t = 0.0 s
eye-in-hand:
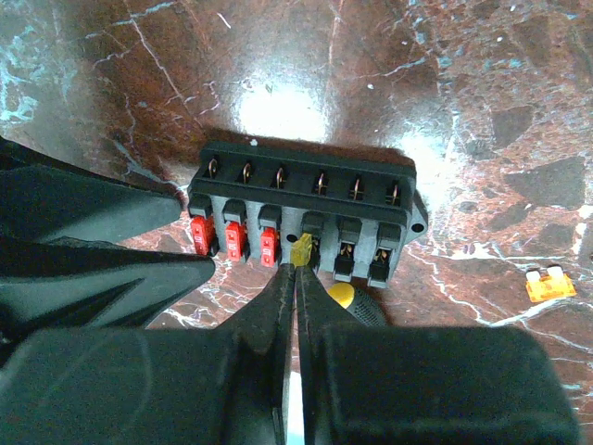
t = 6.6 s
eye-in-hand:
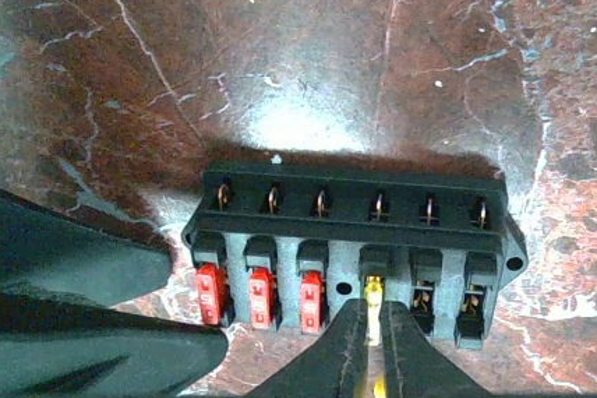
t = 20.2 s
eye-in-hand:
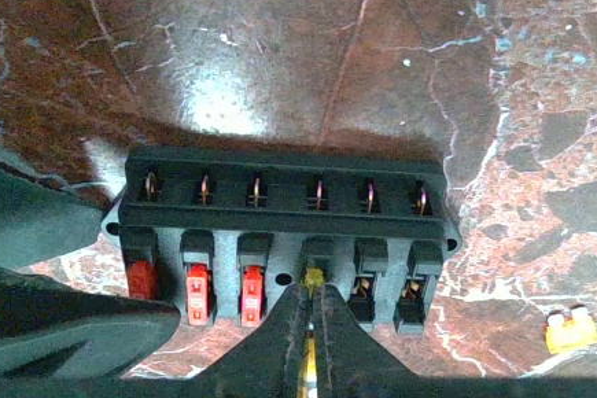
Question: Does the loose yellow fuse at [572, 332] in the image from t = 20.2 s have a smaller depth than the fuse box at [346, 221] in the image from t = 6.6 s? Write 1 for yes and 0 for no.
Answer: 0

